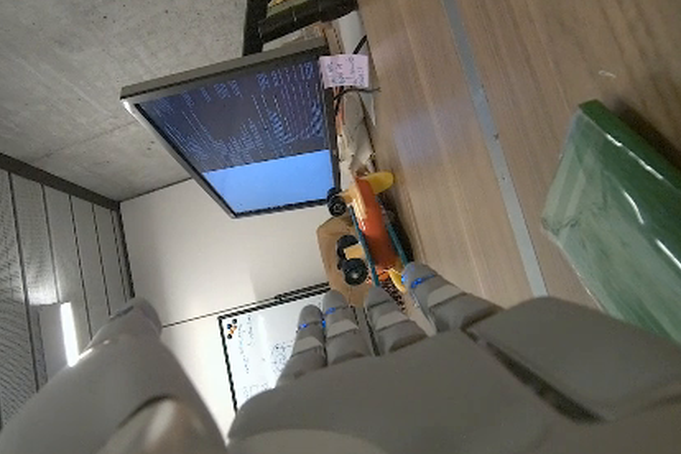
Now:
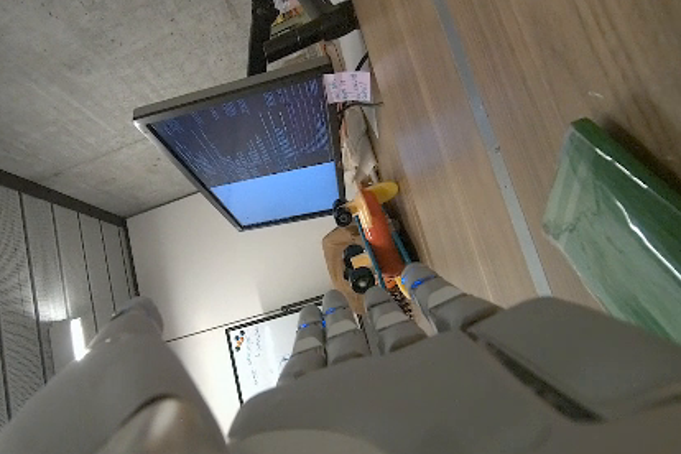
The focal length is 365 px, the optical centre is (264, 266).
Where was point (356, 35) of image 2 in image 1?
[354, 16]
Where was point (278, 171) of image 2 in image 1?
[272, 158]
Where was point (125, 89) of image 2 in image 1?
[118, 69]
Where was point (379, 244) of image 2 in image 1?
[372, 235]
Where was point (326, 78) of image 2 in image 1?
[322, 60]
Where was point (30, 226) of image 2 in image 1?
[20, 208]
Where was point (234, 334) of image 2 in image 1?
[226, 322]
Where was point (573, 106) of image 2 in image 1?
[581, 87]
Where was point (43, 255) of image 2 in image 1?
[34, 240]
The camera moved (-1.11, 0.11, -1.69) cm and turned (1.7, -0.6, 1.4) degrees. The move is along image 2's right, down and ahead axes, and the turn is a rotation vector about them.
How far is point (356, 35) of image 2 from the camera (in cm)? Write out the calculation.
Match in image 1: (354, 16)
Lens distortion: small, but non-square pixels can throw off triangulation
Estimated depth ≈ 67.8 cm
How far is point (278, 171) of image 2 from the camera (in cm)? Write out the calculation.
Match in image 1: (272, 158)
Lens distortion: small, but non-square pixels can throw off triangulation
Estimated depth ≈ 89.7 cm
